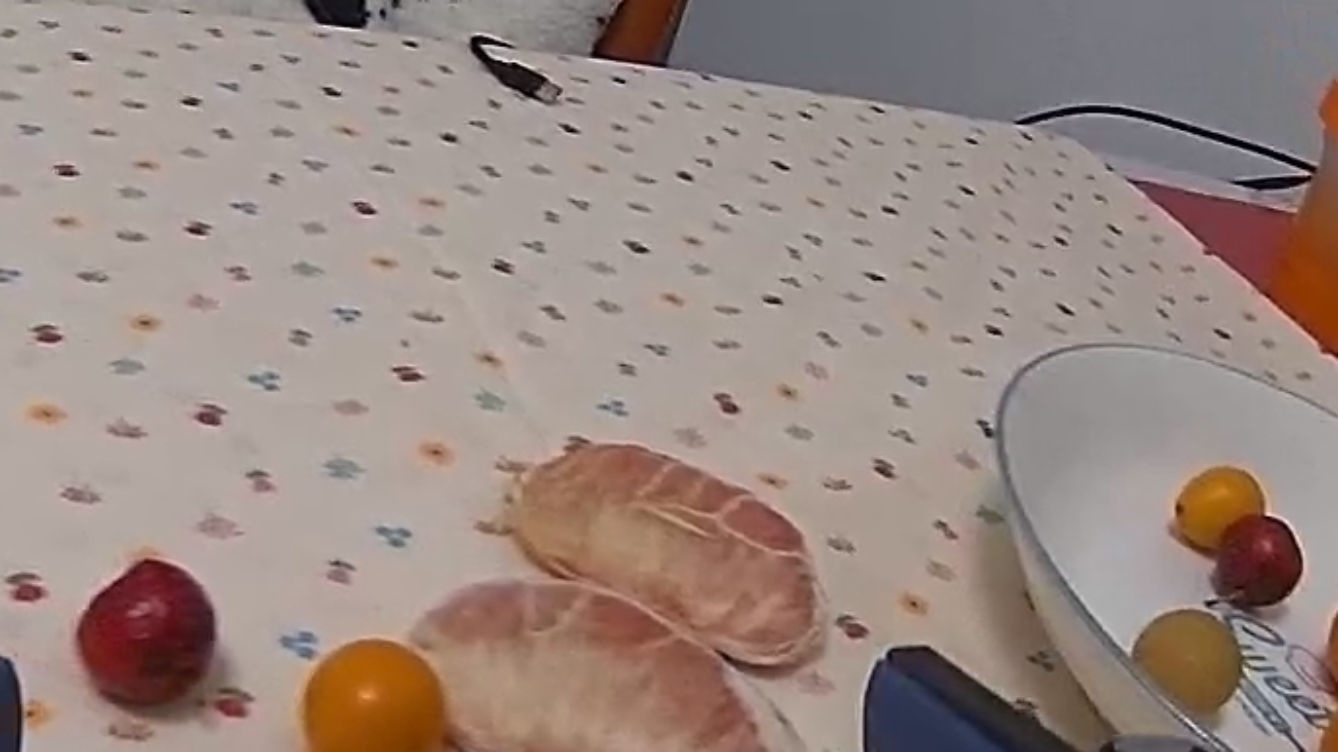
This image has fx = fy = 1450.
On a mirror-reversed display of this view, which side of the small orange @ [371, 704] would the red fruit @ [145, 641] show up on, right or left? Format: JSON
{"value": "right"}
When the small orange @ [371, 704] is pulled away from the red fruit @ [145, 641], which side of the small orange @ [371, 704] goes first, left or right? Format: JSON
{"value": "right"}
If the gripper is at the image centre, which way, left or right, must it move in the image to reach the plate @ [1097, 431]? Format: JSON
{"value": "right"}
